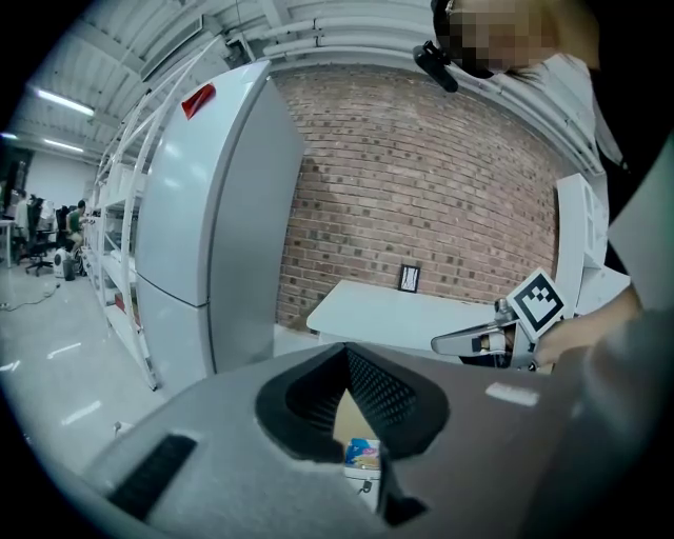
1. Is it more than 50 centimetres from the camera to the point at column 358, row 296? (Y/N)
Y
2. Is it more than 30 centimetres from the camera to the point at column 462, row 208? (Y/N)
Y
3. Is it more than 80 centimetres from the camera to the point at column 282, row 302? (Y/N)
Y
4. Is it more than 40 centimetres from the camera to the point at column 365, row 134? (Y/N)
Y
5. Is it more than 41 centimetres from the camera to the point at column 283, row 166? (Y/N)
Y
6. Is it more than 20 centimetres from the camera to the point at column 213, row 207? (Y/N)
Y
